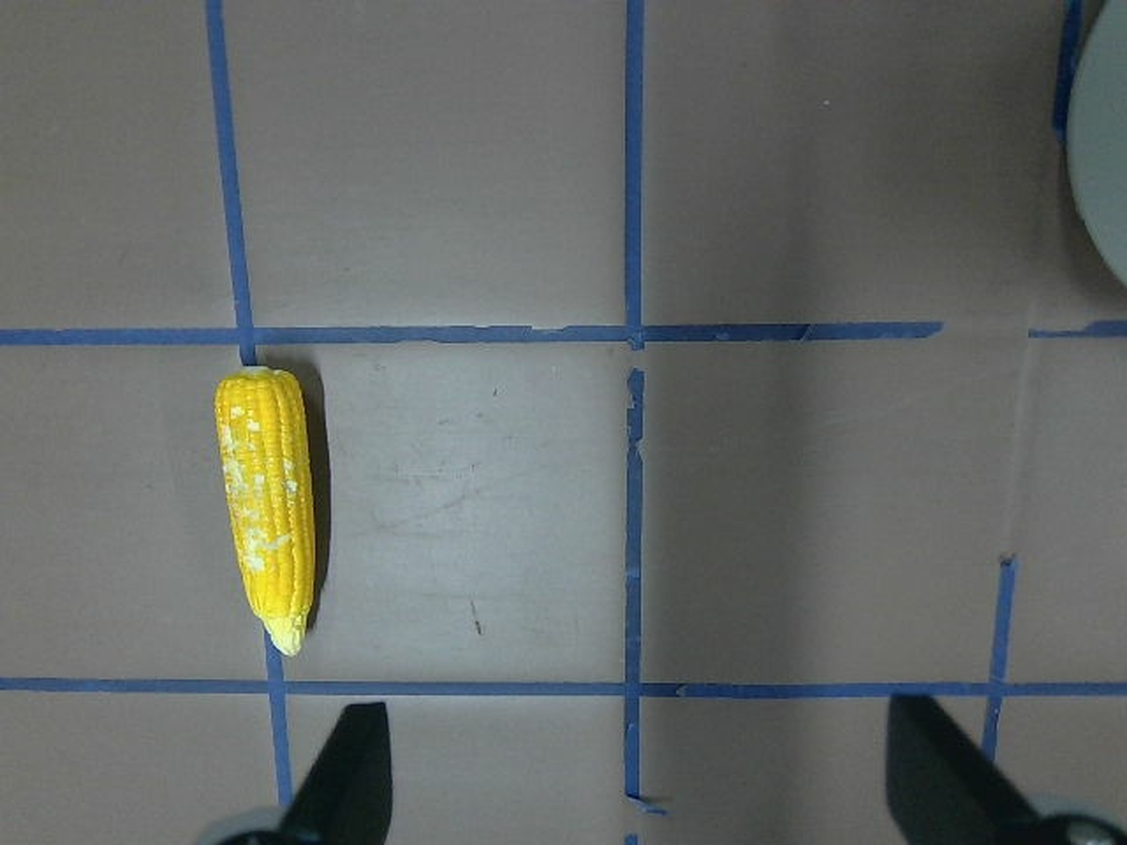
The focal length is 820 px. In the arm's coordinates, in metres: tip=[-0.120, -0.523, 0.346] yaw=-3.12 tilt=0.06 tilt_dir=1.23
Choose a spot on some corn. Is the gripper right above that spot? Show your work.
Corn: pixel (259, 414)
Going straight down, the gripper lands at: (603, 426)
Offset right in the picture: about -0.193 m
Offset up in the picture: about 0.018 m
Picture right, in the arm's axes = (cos(yaw), sin(yaw)) = (cos(-3.12), sin(-3.12)) = (-1.000, -0.022)
Picture up, in the arm's axes = (-sin(yaw), cos(yaw)) = (0.022, -1.000)
Move = offset right * picture right + offset up * picture up = -0.193 * (-1.000, -0.022) + 0.018 * (0.022, -1.000) = (0.193, -0.014) m
New position = tip + move = (-0.120, -0.523) + (0.193, -0.014) = (0.073, -0.537) m
Distance to move = sqrt(0.193^2 + (-0.014)^2) = 0.194 m
Lined up (within 0.02 m)? 0.194 >= 0.02, so no
